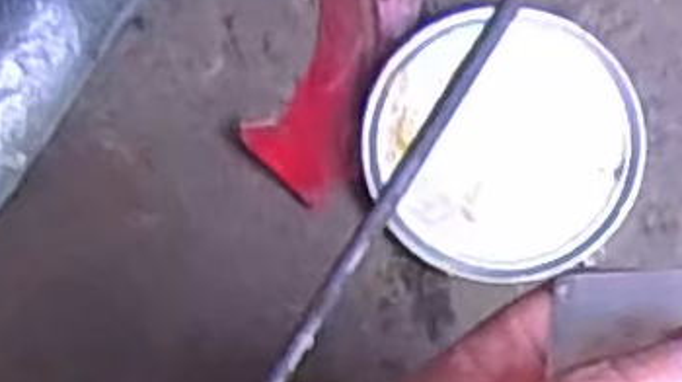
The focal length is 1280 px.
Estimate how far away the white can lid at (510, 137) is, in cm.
69.7
